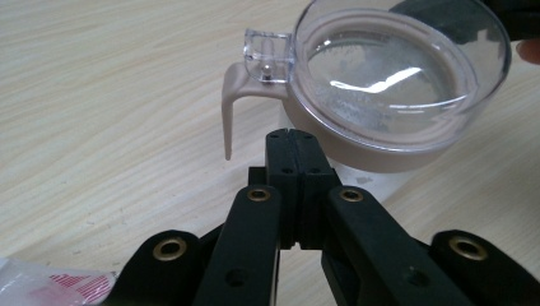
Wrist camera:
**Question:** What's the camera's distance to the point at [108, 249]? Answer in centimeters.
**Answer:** 16.4 cm

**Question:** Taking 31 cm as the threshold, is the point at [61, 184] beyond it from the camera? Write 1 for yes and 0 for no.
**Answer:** 0

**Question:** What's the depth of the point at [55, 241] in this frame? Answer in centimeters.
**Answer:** 16.6 cm

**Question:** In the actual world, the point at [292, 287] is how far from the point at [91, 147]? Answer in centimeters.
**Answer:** 16.8 cm

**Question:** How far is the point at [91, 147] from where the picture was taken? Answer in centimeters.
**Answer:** 19.8 cm

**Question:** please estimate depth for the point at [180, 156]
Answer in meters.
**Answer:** 0.196 m

